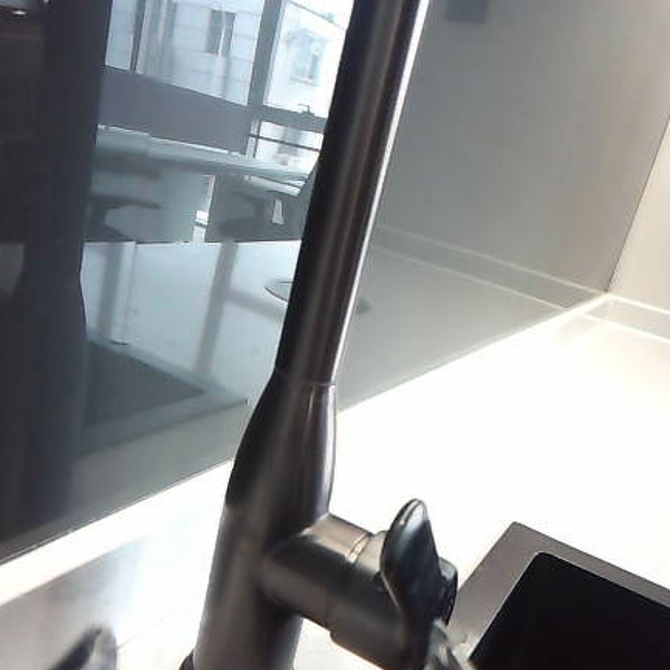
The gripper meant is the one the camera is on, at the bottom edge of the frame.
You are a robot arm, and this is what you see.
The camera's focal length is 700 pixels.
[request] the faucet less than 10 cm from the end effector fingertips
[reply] No.
